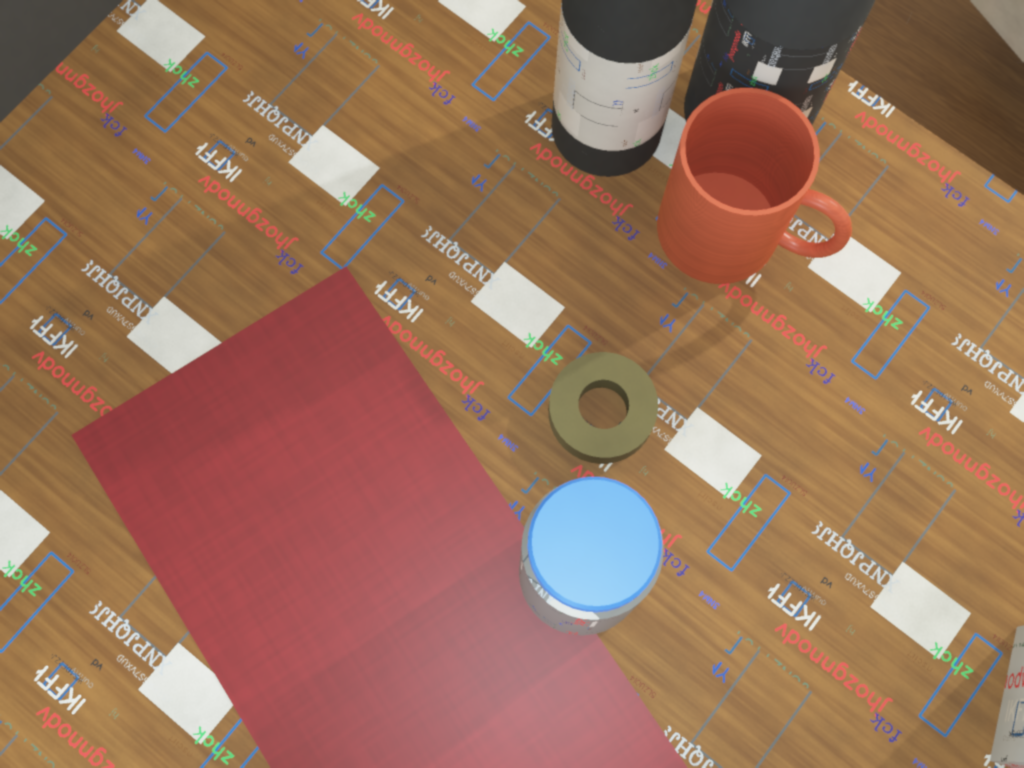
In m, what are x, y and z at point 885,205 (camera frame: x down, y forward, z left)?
(-0.120, 0.865, -0.251)

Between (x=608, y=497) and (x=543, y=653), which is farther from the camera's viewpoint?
(x=543, y=653)

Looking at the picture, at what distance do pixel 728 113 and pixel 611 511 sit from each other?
0.267m

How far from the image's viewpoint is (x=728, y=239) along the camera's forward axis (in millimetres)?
775

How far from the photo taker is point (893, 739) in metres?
0.771

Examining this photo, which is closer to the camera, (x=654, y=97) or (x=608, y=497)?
(x=608, y=497)

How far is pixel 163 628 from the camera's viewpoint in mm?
785

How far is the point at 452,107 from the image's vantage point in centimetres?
88.1

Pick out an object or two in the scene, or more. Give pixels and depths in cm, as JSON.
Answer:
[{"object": "jar", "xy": [589, 555], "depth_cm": 67.0}, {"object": "mug", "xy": [744, 172], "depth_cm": 85.6}]

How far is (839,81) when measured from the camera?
2.918ft

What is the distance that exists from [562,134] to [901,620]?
376 millimetres

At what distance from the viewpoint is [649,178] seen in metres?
0.868

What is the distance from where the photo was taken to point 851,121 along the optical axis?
88.1cm

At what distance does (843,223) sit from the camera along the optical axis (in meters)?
0.765

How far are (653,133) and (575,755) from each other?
0.391 metres

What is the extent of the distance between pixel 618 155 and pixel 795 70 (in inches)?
5.40

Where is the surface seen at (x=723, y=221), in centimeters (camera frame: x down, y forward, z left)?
(-9.5, 75.4, -12.4)

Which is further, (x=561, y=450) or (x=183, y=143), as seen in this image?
(x=183, y=143)
